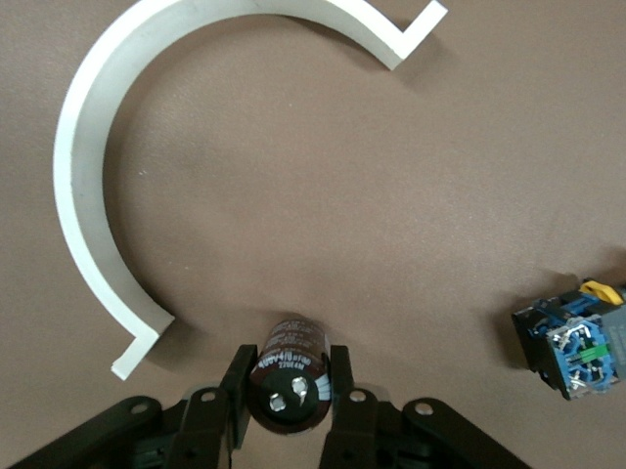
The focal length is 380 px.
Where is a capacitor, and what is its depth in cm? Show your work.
Pixel: (290, 383)
Opposite edges: (249, 376), (328, 376)
Apparent size = 328 - 249 = 79 px
Actual size: about 2.7 cm
Distance = focal length * actual size / apparent size = 380 * 2.7 / 79 = 13.0 cm
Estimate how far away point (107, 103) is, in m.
0.15
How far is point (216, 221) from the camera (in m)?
0.17
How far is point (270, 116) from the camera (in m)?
0.17
